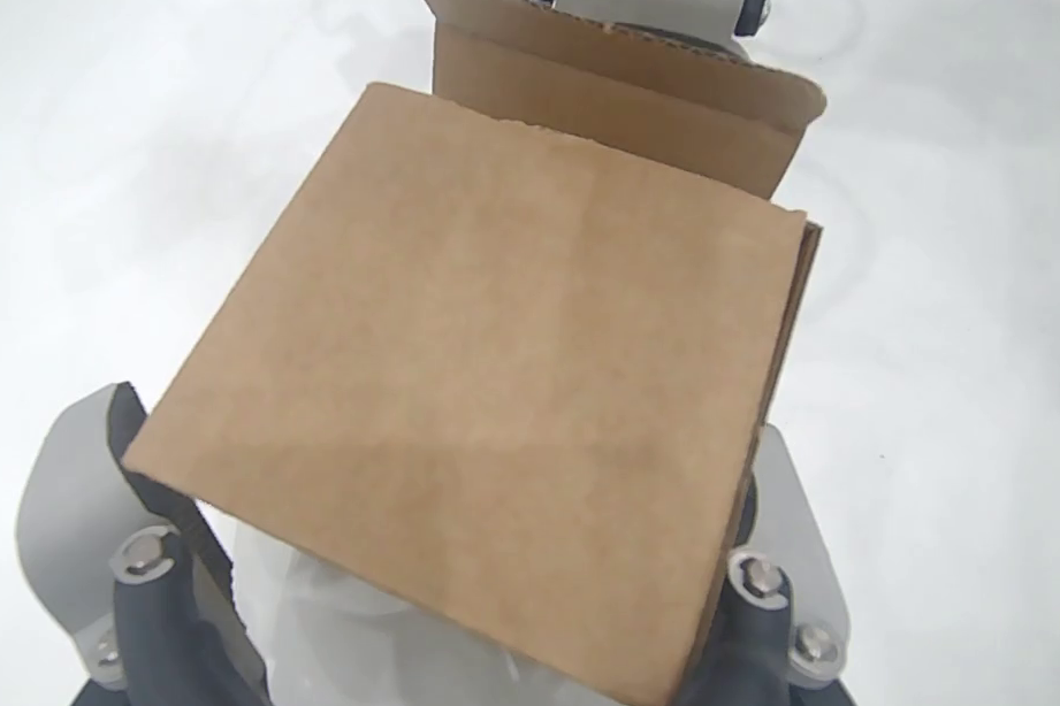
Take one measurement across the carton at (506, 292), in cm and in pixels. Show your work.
Actual span ≈ 8.5 cm
Edges: (296, 193), (763, 414)
Span in the image = sqrt((763 - 296)^2 + (414 - 193)^2) = 517 px
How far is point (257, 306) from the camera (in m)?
0.088
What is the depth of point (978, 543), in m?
0.145
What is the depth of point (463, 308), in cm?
8.6
